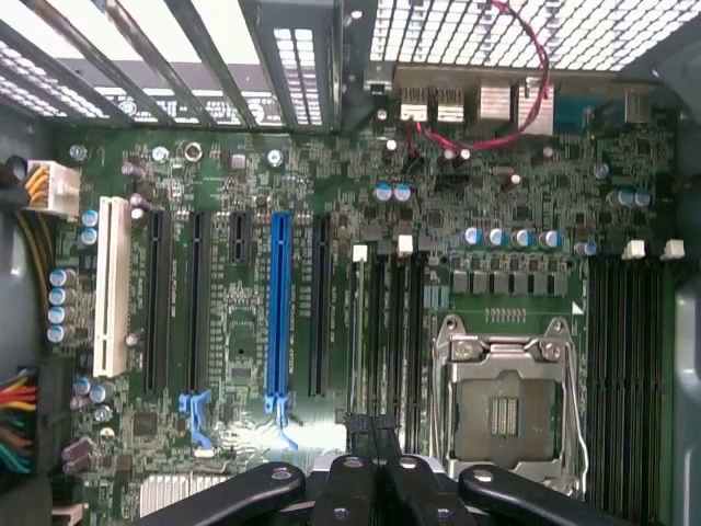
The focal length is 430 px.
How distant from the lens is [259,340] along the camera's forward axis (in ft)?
0.724

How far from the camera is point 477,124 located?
0.208 m

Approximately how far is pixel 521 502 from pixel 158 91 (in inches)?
7.50

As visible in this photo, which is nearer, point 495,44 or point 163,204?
point 495,44

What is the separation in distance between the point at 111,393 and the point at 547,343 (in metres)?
0.223

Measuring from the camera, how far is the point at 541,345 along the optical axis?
0.219 m

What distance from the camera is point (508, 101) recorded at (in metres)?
0.198

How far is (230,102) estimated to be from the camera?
18.7 cm

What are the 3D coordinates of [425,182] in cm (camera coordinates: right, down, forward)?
(4.0, -4.5, 22.5)

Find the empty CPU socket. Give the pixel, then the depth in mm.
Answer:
(504,410), 220 mm

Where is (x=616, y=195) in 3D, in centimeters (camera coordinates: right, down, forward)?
(14.1, -3.8, 22.6)

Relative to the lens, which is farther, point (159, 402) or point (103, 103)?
point (159, 402)

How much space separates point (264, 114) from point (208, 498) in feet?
0.546

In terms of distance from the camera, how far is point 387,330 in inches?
8.68

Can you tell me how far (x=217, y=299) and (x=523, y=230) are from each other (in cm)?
15.9

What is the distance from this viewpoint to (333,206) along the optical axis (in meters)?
0.223

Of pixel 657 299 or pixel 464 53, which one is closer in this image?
pixel 464 53

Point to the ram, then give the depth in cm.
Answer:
(357, 340), 22.0 cm

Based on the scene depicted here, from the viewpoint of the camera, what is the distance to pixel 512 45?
0.171m
